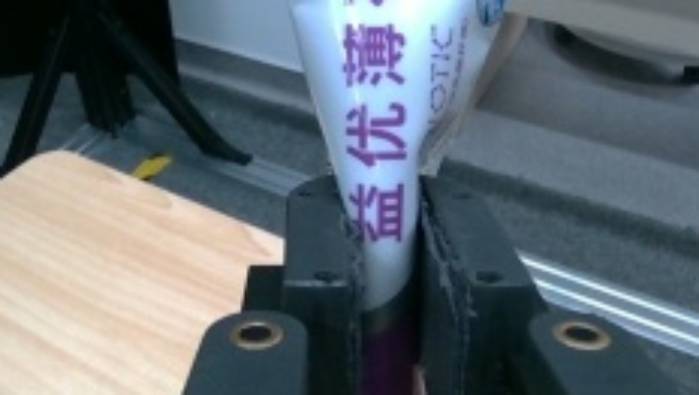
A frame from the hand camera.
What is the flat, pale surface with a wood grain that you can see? A wooden board or tabletop
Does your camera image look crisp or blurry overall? Blurry
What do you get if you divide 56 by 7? 56 divided by 7 is 8.
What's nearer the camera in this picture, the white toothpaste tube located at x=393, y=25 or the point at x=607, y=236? the white toothpaste tube located at x=393, y=25
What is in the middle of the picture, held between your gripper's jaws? A white tube with purple lettering
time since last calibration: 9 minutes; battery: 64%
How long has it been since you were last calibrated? 9 minutes
